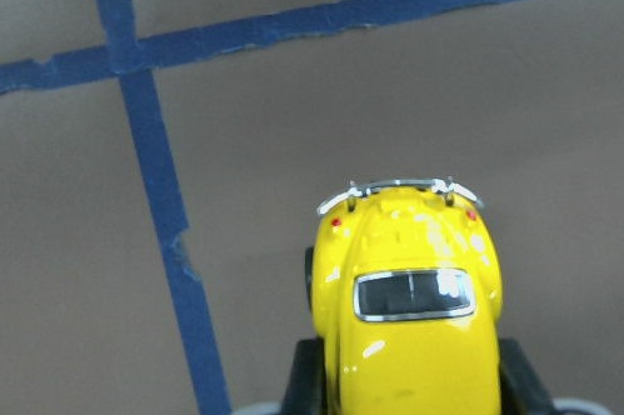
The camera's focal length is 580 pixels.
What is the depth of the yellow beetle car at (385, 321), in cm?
13.8
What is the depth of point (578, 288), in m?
0.192
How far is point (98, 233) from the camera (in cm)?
17.7
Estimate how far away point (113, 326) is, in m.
0.179
